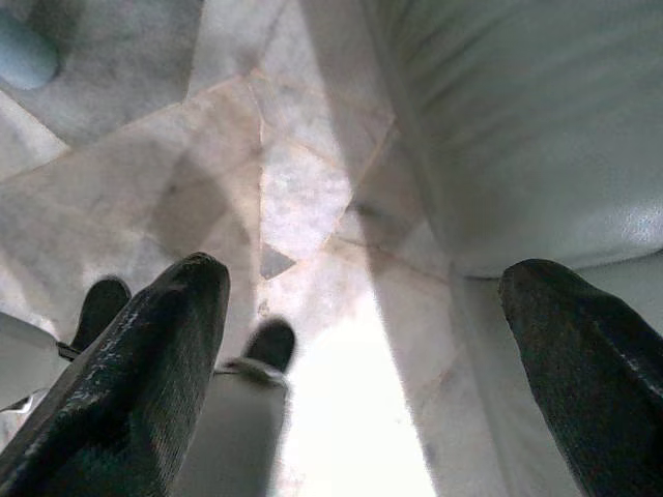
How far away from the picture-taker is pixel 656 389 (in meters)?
0.06

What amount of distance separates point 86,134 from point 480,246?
631 mm

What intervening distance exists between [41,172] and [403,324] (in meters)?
0.61

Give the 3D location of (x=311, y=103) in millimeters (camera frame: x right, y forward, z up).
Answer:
(-30, 677, 235)

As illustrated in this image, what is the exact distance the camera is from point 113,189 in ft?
2.13

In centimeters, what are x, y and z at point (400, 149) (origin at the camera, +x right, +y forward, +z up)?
(11.2, 66.9, 15.7)

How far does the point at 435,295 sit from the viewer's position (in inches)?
25.65

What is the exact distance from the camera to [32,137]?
25.66 inches

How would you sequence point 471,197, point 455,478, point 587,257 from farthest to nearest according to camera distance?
1. point 455,478
2. point 471,197
3. point 587,257

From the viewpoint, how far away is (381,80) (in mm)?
683

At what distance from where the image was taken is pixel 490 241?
28.7 cm

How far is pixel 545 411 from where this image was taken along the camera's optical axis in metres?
0.08

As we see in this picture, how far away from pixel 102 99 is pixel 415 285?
575 mm

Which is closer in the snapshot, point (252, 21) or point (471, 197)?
point (471, 197)

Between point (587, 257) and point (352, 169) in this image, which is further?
point (352, 169)

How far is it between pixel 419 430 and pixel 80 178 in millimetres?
650

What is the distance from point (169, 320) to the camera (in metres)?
0.07

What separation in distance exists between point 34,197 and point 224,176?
29.0cm

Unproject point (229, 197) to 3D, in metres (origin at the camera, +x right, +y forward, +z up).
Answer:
(-0.158, 0.658, 0.080)

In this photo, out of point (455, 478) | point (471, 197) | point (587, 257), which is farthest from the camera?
point (455, 478)

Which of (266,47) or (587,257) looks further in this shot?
(266,47)

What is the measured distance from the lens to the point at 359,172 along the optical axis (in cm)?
66.5

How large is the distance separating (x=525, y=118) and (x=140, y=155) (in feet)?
1.94
